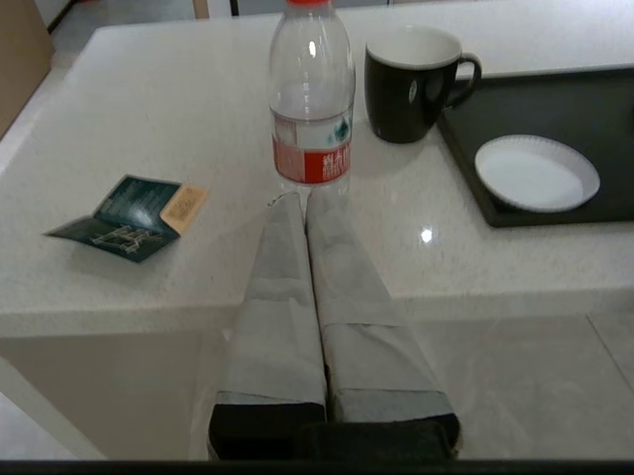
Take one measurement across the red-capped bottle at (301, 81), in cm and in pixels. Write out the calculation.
Real size ≈ 6.3 cm
Opposite edges: (267, 81), (355, 81)
Size in pixels = 355 − 267 = 88 px
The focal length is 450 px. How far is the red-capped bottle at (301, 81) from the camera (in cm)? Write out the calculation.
Distance from the camera = focal length × real size ÷ size in pixels = 450 × 6.3 ÷ 88 = 32.2 cm
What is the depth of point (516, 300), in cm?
35.0
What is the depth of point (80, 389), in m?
0.533
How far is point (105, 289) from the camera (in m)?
0.381
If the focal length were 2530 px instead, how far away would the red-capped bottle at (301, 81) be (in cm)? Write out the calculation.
Distance from the camera = focal length × real size ÷ size in pixels = 2530 × 6.3 ÷ 88 = 181.1 cm
